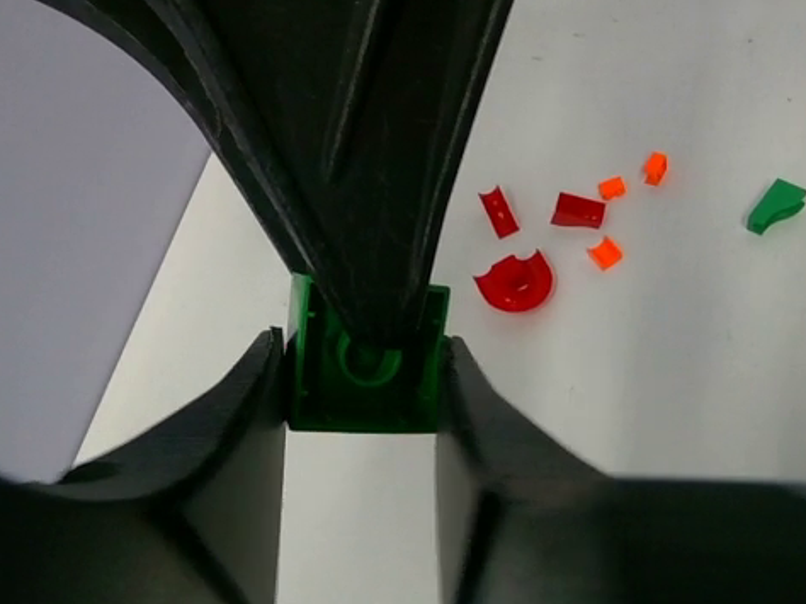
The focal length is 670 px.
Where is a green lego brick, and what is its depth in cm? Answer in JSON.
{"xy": [783, 199], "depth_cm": 39.2}
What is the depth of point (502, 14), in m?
0.126
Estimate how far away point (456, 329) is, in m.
0.456
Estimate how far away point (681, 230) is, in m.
0.423
